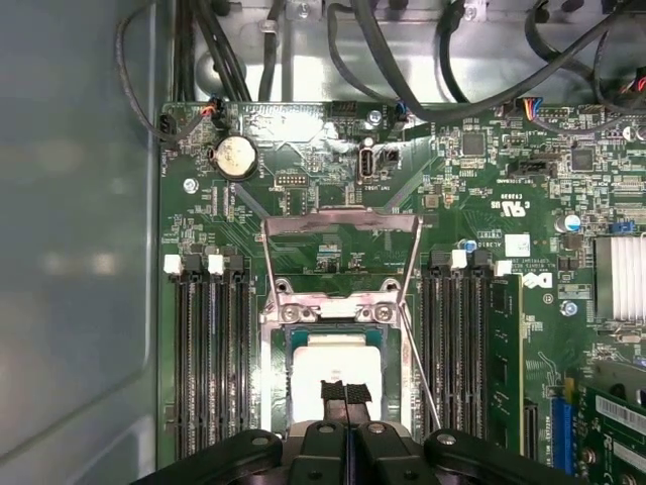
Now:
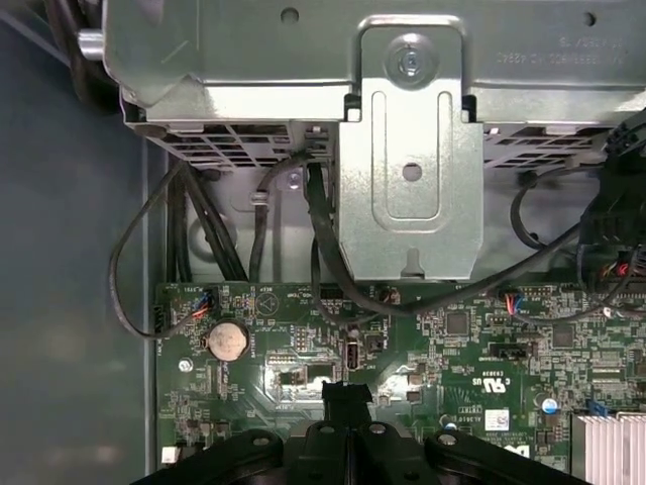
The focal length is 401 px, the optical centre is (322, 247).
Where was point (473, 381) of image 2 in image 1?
[492, 204]
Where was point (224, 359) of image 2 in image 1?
[232, 175]
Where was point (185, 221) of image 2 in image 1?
[192, 54]
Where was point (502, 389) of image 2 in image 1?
[521, 213]
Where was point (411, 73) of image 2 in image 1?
out of view
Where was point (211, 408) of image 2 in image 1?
[217, 232]
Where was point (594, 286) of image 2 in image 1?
[612, 102]
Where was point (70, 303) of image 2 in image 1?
[75, 26]
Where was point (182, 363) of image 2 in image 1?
[187, 182]
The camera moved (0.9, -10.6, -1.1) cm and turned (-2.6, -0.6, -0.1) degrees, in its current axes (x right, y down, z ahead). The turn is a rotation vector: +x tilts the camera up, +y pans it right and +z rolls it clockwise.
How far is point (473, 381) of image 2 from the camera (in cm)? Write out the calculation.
In image 1: (492, 204)
Lens distortion: small
Corrected for the turn = (492, 204) rotated by (2.6, 0.6, 0.1) degrees = (498, 186)
Disparity in y = 186 - 381 = -195 px
Pixels from centre = 186 - 247 = -61 px
Depth = (focal length * move down - pixels from centre * move ahead) / disparity = (401 * (-10.6) - (-61) * (-1.1)) / (-195) = (-4250.6 - 67.1) / (-195) = -4317.7 / (-195) = 22.1 cm
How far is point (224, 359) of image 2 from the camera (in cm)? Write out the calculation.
In image 1: (232, 175)
Lens distortion: small
Corrected for the turn = (232, 175) rotated by (2.6, 0.6, 0.1) degrees = (236, 156)
Disparity in y = 156 - 359 = -203 px
Pixels from centre = 156 - 247 = -91 px
Depth = (focal length * move down - pixels from centre * move ahead) / disparity = (401 * (-10.6) - (-91) * (-1.1)) / (-203) = (-4250.6 - 100.1) / (-203) = -4350.7 / (-203) = 21.4 cm
